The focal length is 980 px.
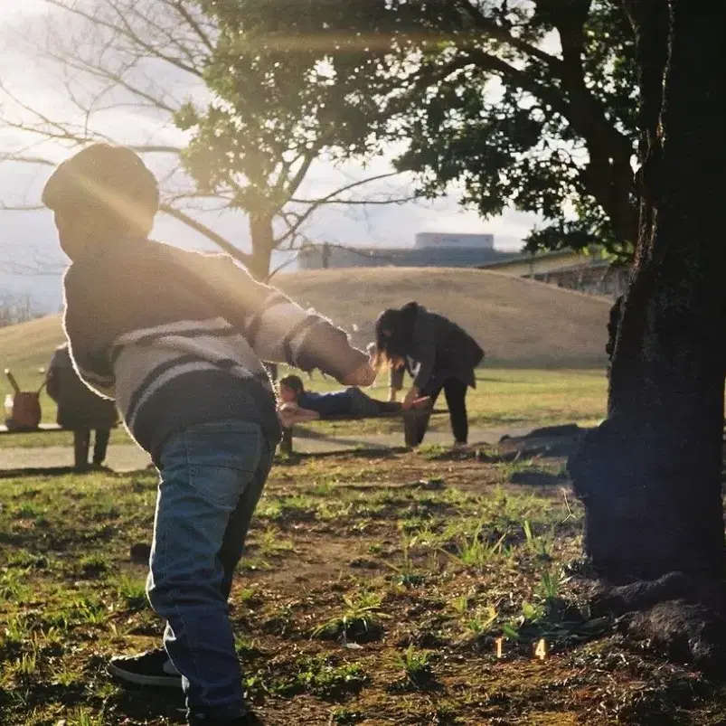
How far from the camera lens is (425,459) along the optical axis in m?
9.50

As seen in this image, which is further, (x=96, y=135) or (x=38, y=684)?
(x=96, y=135)

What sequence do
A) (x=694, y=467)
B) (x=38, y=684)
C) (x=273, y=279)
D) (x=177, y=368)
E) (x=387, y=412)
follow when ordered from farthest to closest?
(x=273, y=279), (x=387, y=412), (x=694, y=467), (x=38, y=684), (x=177, y=368)

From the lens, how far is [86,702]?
3156 millimetres

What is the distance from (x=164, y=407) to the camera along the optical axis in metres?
2.77

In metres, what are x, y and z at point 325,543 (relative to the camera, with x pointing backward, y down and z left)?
(-5.48, 1.01, 0.21)

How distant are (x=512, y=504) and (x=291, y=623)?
7.42 ft

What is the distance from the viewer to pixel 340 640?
12.1 feet

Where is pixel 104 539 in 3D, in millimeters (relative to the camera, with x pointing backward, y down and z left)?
(-5762, 1040, 1525)

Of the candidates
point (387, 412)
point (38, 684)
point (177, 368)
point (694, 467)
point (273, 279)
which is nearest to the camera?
point (177, 368)

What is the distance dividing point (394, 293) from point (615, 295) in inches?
639

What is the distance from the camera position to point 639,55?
4656 mm

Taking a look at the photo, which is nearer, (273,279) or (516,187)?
(516,187)

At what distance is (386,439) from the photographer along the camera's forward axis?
14.9m

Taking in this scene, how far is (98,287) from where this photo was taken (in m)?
2.90

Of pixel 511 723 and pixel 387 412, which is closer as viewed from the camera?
pixel 511 723

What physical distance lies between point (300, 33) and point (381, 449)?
4.42 meters

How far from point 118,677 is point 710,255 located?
273cm

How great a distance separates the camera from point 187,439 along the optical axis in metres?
2.74

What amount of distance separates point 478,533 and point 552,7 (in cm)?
662

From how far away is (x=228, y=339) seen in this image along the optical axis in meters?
2.94

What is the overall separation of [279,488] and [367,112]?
398 cm

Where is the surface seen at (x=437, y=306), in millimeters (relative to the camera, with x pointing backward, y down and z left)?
(-48250, -2769, -3662)
